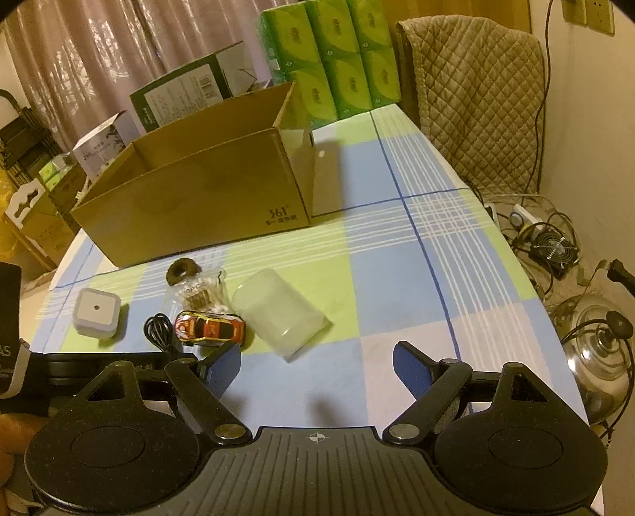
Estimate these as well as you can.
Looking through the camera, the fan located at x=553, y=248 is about 0.557m away.
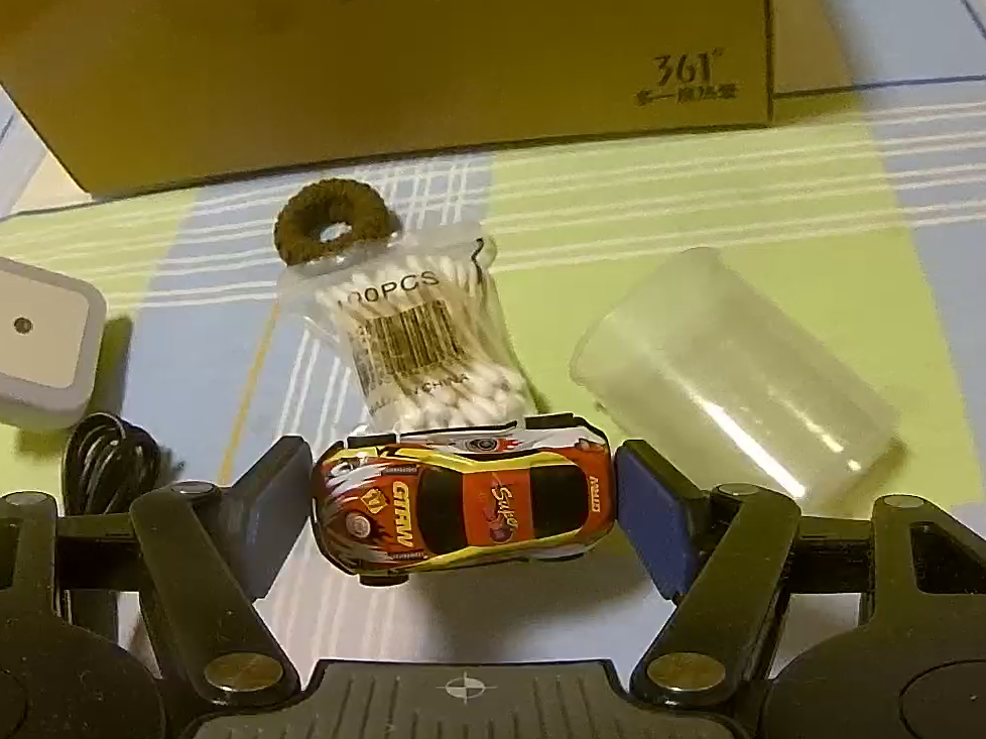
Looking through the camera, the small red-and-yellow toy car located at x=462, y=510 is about 0.123m away.
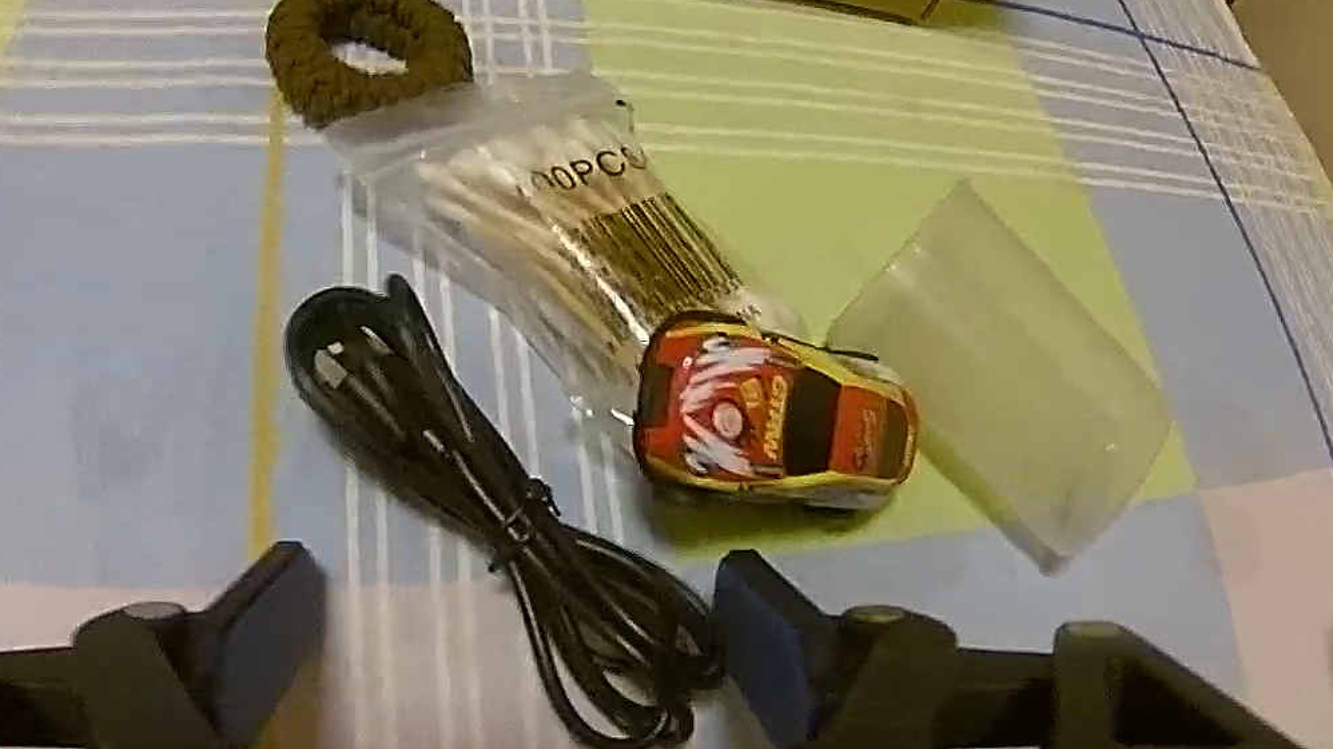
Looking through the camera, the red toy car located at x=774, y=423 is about 0.160m away.
